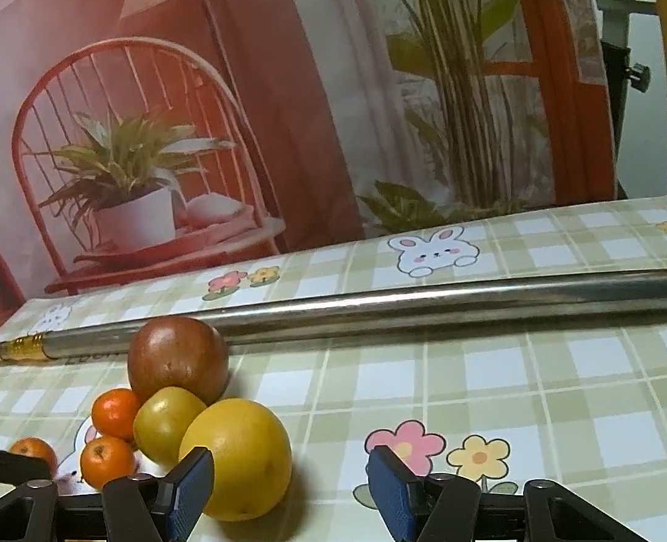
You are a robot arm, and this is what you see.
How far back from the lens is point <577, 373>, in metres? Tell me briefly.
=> In this image, the depth of point <577, 373> is roughly 0.226 metres.
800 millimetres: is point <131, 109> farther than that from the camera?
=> no
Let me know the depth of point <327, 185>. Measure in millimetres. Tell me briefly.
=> The camera sees point <327, 185> at a depth of 630 millimetres.
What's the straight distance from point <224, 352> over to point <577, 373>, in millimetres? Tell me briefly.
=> The estimated distance from point <577, 373> to point <224, 352> is 212 millimetres.
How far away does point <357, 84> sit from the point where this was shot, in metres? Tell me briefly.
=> In camera coordinates, point <357, 84> has a depth of 0.557 metres.
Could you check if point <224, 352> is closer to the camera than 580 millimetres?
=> yes
